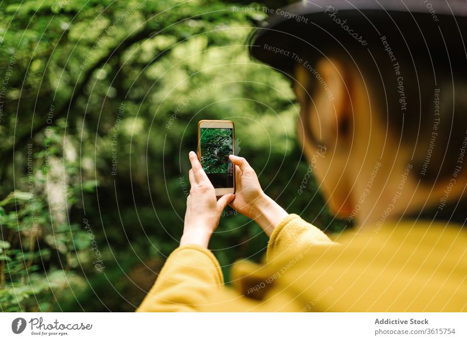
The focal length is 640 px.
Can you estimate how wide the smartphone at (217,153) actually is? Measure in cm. 6.6 cm
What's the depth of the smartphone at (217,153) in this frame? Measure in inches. 46.3 in
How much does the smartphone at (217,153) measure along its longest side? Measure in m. 0.138 m
